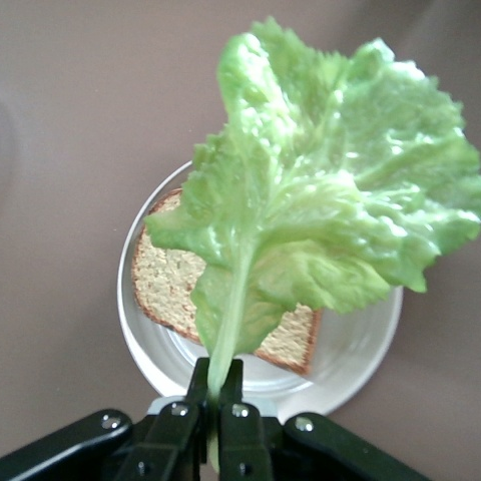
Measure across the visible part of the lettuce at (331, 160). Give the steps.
Real span ≈ 12.0 cm
Edges: (160, 246), (451, 101)
Apparent span = sqrt((451 - 160)^2 + (246 - 101)^2) = 325 px
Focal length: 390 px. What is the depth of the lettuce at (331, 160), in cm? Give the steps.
Depth = focal length * real span / apparent span = 390 * 12.0 / 325 = 14.4 cm
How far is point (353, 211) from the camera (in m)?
0.127
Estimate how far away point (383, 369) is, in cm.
25.4
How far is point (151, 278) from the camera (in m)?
0.279
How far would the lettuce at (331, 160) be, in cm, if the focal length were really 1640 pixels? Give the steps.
Depth = focal length * real span / apparent span = 1640 * 12.0 / 325 = 60.6 cm
